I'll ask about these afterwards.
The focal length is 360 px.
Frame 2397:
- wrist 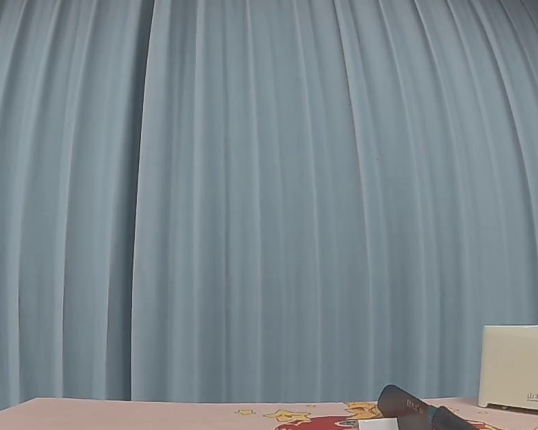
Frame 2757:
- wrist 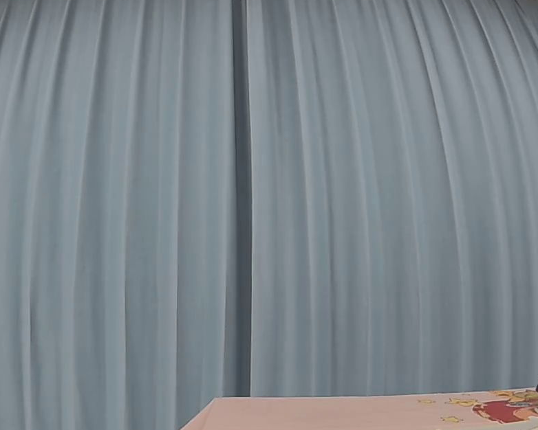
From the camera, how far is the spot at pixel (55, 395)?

approximately 106.7 centimeters

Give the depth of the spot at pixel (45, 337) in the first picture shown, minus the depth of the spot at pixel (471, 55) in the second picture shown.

-60.5 centimeters

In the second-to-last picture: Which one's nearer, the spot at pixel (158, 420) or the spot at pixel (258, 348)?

the spot at pixel (158, 420)

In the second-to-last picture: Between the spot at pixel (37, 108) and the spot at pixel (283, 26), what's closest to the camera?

the spot at pixel (37, 108)

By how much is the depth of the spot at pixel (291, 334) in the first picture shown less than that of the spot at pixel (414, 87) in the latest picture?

41.4 centimeters

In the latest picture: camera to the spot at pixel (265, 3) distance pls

approximately 165.1 centimeters

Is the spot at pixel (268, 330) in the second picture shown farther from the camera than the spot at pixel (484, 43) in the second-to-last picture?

no

